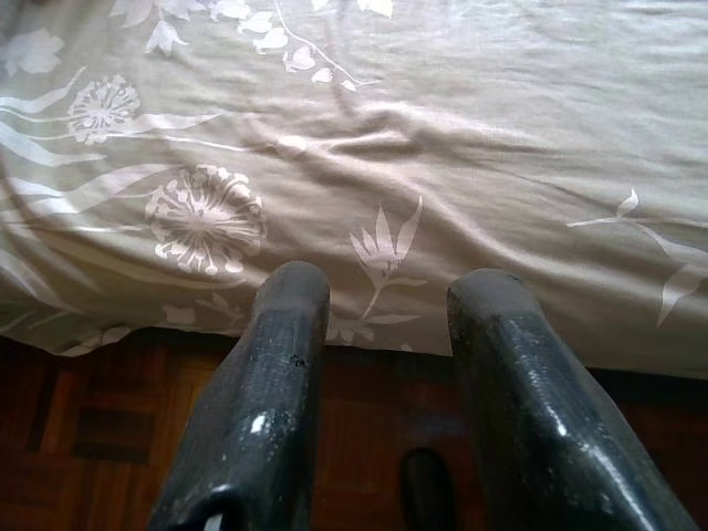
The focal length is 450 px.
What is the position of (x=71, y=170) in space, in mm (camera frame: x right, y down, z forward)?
(-201, -66, 314)

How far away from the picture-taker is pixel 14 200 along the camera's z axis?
0.310 meters

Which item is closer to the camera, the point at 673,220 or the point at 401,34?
the point at 673,220

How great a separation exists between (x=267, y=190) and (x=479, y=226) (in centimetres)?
14.3

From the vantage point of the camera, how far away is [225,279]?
308 millimetres

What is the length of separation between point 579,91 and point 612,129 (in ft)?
0.119

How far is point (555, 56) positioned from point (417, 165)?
0.133 m

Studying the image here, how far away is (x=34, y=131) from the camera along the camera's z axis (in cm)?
32.1

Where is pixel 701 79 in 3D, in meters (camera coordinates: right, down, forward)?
(0.241, -0.127, 0.304)

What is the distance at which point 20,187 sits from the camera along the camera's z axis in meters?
0.311

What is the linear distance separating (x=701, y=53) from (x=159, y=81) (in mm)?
390

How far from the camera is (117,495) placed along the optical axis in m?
0.707

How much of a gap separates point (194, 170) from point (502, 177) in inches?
8.28

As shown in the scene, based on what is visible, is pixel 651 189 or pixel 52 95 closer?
pixel 651 189

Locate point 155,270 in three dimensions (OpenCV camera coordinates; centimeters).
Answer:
(-13.9, 0.5, 30.9)

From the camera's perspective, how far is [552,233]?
0.935 feet

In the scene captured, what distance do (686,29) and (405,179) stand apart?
236 mm

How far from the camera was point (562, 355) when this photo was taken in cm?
6.4

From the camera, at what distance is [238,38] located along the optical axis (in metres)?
0.334

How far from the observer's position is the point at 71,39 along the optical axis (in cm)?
34.4
